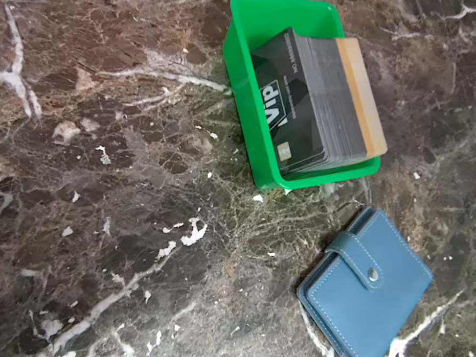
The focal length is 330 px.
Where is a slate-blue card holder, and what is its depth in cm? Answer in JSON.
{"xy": [362, 292], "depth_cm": 24.9}
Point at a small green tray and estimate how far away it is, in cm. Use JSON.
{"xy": [264, 14], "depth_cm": 24.0}
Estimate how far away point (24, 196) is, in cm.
19.2
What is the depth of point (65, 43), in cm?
21.7
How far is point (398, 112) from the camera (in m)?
0.324
